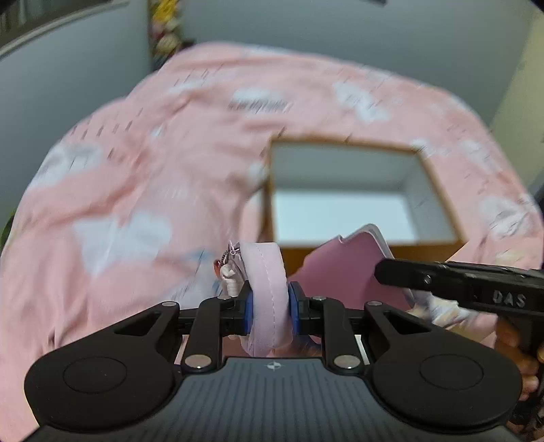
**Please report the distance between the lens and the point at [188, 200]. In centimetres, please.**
34.4 centimetres

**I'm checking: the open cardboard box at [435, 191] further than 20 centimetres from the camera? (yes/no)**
Yes

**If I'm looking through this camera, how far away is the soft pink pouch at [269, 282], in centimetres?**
13.3 centimetres

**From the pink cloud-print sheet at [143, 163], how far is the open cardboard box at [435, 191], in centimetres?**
55.9 centimetres

